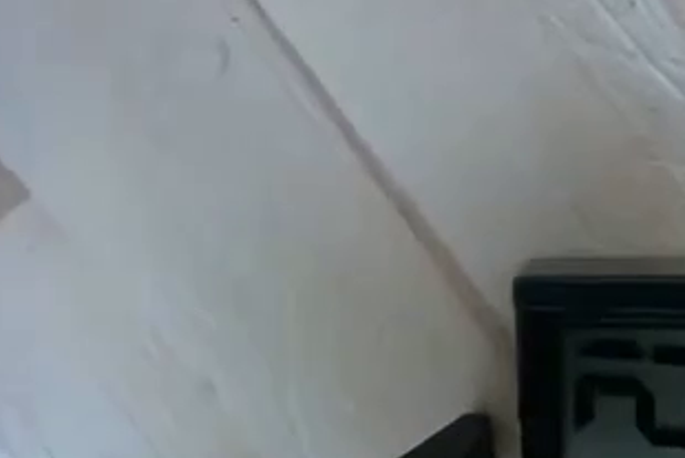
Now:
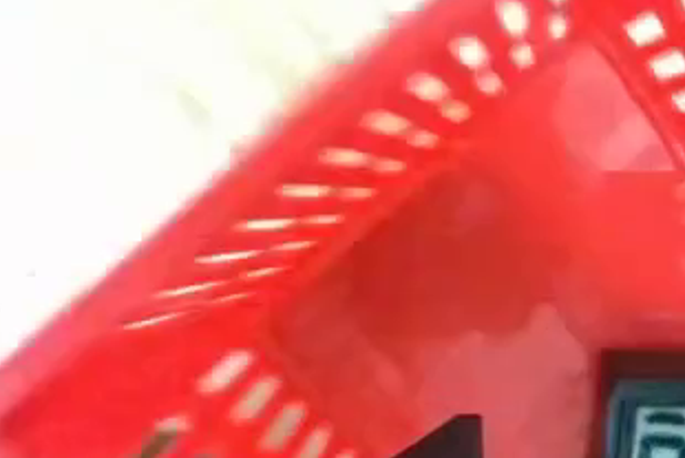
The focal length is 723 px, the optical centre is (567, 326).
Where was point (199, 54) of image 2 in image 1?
out of view
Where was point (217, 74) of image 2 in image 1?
out of view
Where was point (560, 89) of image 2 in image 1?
out of view
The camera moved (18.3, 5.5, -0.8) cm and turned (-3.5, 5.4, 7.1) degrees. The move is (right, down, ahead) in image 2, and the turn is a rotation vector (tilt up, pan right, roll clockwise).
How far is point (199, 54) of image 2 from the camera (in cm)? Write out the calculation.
Same point in image 1: out of view, so can't triangulate
Depth ≈ 12.8 cm
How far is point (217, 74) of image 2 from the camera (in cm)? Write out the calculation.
Same point in image 1: out of view, so can't triangulate
Depth ≈ 12.9 cm
